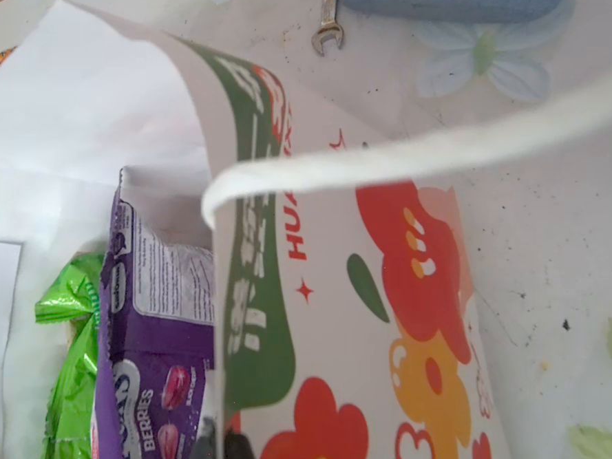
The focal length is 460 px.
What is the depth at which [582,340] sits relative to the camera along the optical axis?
0.314m

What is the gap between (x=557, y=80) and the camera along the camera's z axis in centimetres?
34.6

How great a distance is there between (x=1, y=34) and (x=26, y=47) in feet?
1.802

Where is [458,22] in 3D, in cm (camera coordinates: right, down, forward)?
(11.2, -14.9, 37.2)

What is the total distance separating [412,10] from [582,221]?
0.179 meters

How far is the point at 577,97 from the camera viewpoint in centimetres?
33.6

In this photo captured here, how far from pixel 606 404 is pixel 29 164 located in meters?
0.332

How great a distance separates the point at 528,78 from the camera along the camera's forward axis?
0.351m

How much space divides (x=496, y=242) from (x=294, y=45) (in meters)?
0.220

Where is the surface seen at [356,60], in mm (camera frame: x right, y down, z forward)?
(38, -131, 388)

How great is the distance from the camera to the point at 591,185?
0.329m

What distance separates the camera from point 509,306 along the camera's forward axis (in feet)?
1.071

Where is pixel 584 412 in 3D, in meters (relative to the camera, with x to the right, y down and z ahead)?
(0.155, 0.096, 0.307)

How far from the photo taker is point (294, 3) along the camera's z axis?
415 mm

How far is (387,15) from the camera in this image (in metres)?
0.388

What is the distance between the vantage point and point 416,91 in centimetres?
36.9
